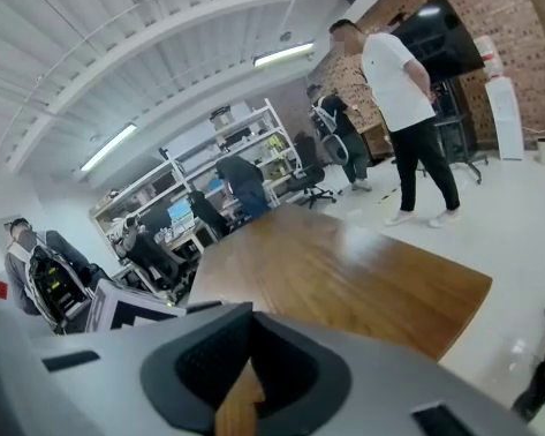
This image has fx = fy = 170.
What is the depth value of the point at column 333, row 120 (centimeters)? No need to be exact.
around 224 centimeters
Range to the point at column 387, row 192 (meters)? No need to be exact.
around 2.07 meters
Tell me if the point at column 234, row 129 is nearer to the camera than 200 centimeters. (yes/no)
no
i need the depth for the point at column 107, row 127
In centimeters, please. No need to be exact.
around 194 centimeters
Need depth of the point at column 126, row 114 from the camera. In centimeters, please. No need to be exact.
around 202 centimeters
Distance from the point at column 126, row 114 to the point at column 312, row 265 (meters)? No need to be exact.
around 3.47 meters
